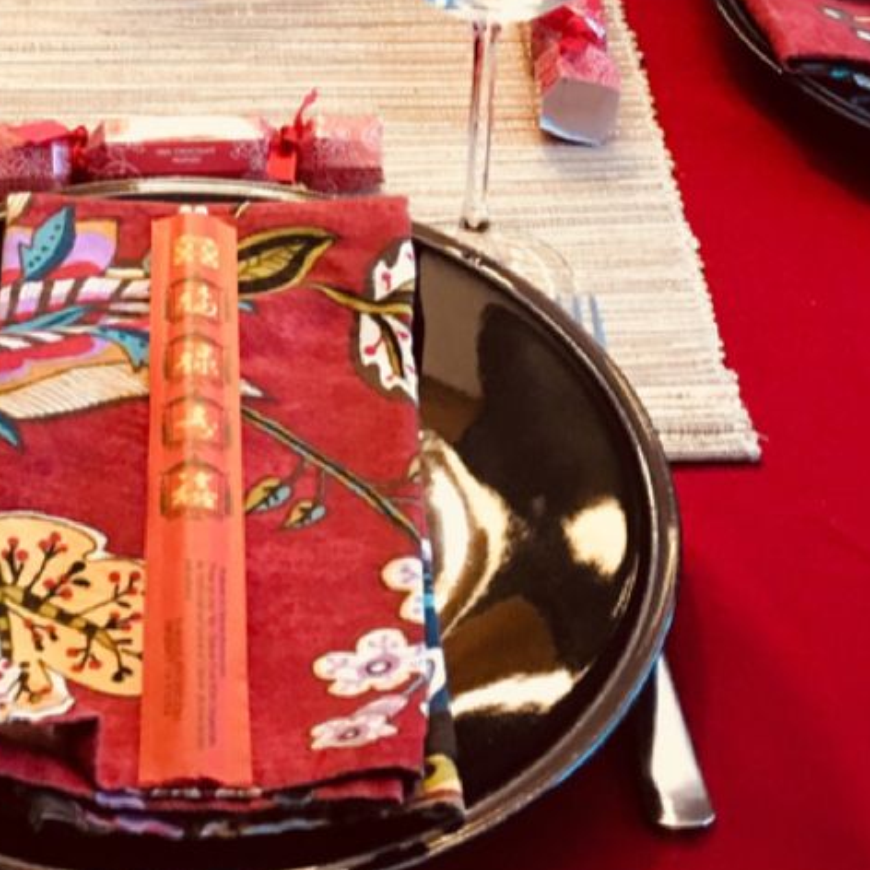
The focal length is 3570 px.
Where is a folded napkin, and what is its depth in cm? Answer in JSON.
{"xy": [293, 529], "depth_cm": 98.1}
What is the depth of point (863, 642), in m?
1.02
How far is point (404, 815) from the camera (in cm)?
91.1
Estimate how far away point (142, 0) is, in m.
1.36
